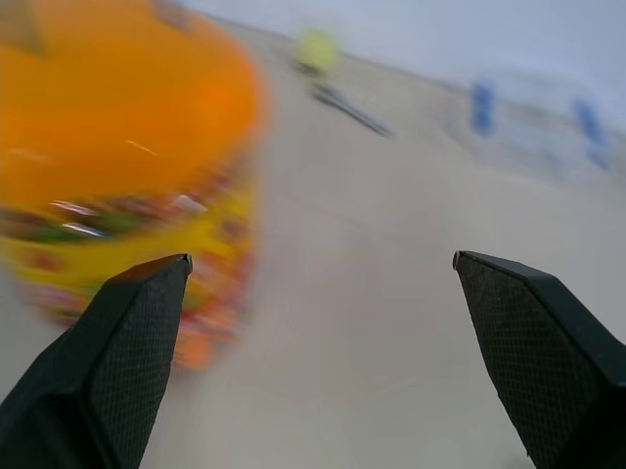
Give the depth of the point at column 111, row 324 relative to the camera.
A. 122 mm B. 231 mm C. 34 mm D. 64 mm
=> D
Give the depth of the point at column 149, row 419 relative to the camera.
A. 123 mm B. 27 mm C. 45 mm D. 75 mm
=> D
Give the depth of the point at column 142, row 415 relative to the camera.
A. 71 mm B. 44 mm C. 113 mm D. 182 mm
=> A
